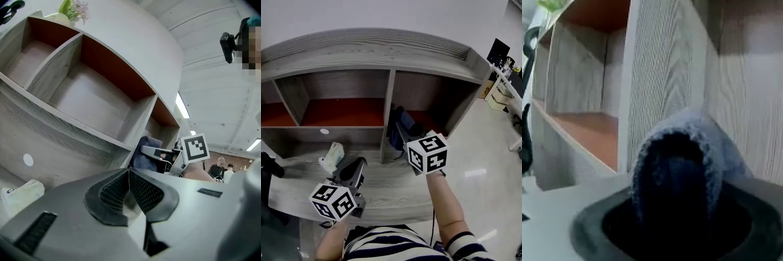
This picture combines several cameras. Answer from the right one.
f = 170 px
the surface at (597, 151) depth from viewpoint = 17.7 centimetres
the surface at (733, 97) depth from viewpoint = 18.5 centimetres
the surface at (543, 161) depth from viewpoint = 64.5 centimetres
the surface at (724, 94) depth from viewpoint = 19.2 centimetres
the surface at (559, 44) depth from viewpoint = 32.0 centimetres
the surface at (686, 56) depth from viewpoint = 14.4 centimetres
